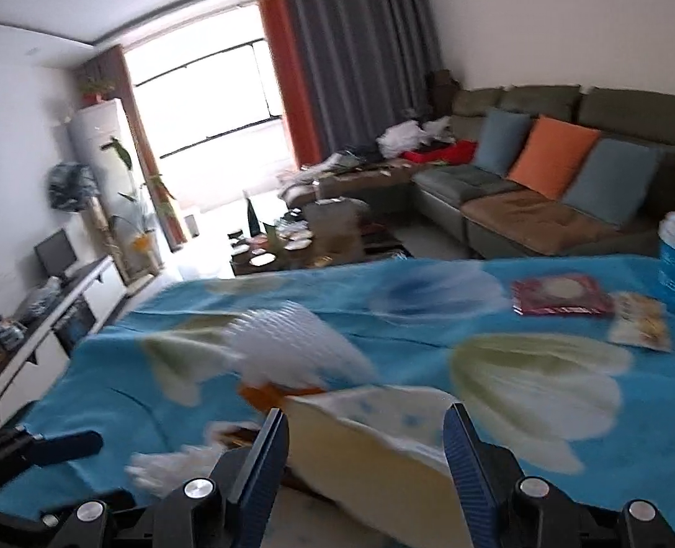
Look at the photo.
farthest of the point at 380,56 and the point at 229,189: The point at 229,189
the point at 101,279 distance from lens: 2.5 metres
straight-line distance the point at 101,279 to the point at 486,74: 3.3 metres
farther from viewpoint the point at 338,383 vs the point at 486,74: The point at 486,74
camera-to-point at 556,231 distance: 1.2 metres
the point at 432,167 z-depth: 2.3 metres
